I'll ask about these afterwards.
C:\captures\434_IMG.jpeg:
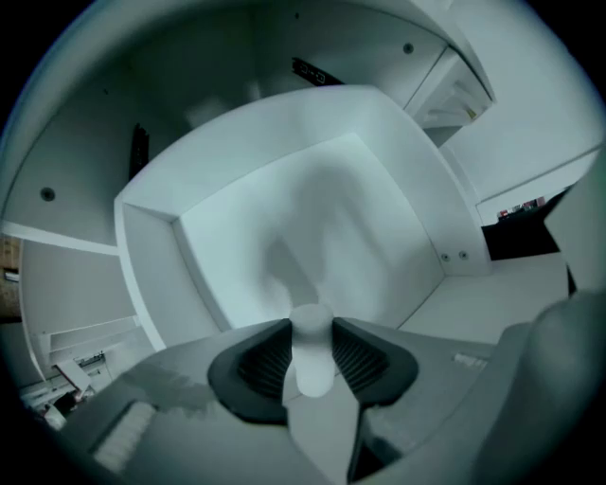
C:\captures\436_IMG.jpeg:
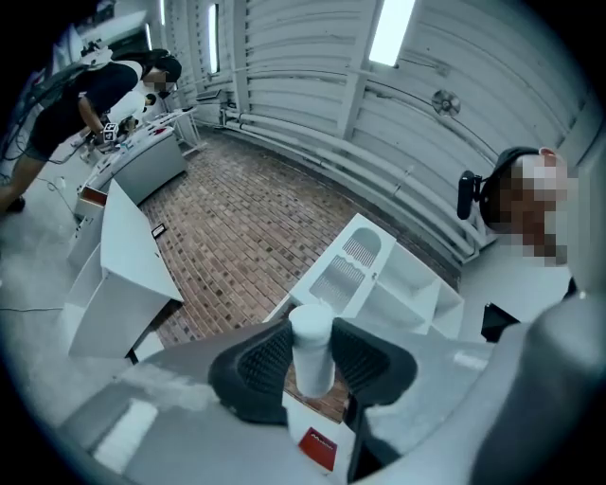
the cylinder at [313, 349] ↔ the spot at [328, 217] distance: 1194 millimeters
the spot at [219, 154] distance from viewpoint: 1623 millimeters
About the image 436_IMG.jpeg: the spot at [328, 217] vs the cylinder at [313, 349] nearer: the cylinder at [313, 349]
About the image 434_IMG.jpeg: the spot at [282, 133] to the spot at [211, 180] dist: 97 millimeters
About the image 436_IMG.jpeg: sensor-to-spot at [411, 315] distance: 636 millimeters
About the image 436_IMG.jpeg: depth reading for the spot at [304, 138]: 1496 millimeters
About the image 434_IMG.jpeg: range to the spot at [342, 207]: 169 millimeters
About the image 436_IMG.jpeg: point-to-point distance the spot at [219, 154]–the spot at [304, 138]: 1201 millimeters
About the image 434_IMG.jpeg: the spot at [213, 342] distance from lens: 60 millimeters
